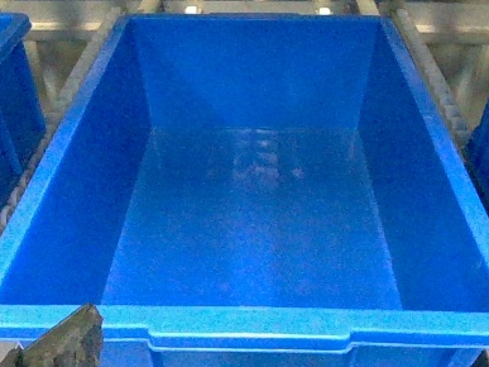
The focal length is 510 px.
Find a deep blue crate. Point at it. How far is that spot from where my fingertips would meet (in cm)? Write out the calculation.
Where the fingertips would meet: at (301, 317), depth ≈ 10.2 cm
Deep blue crate: at (250, 185), depth ≈ 67.4 cm
Forward = object depth − fingertip depth = 67.4 − 10.2 = 57.2 cm
Right of the fingertips ≈ -1.7 cm
Down from the fingertips ≈ -5.5 cm
Straight-line distance = √(forward² + right² + down²) = √(57.2² + (-1.7)² + (-5.5)²) = 57.5 cm
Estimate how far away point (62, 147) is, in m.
0.444
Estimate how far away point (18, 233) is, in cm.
36.3
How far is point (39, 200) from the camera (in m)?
0.389
